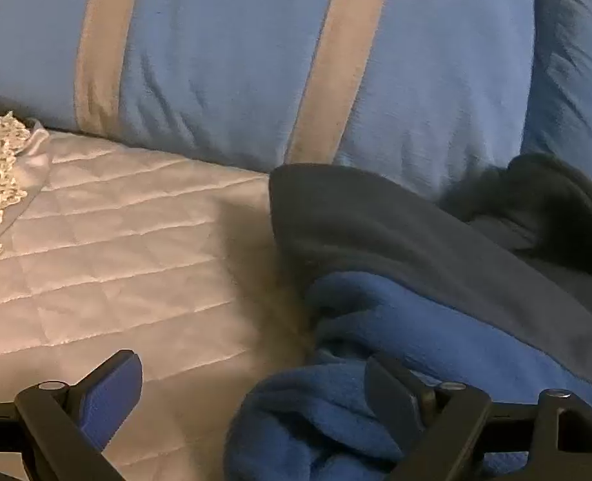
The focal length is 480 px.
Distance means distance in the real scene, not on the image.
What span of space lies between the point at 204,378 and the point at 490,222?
0.786 feet

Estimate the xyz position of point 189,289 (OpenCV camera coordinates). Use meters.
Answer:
(-0.067, 0.031, 0.297)

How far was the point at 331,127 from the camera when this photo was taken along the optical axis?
15.75 inches

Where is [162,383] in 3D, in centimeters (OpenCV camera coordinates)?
(-6.8, 7.4, 23.2)

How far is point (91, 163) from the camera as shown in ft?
1.29

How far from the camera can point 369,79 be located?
38.2 centimetres

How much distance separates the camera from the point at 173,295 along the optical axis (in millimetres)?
289

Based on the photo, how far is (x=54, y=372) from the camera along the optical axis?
0.22m

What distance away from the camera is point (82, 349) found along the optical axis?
0.24 meters

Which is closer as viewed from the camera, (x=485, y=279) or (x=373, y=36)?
(x=485, y=279)

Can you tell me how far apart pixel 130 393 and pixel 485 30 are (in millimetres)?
407

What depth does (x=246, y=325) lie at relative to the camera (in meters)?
0.28

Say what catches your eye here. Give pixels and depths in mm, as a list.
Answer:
- striped pillows (244, 9): 362 mm

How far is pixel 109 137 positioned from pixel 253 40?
165 millimetres

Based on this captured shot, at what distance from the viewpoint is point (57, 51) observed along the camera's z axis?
362 mm

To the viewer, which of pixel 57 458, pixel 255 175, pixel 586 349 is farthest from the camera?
pixel 255 175

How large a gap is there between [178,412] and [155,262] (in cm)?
12.0

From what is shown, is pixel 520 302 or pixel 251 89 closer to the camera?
pixel 520 302
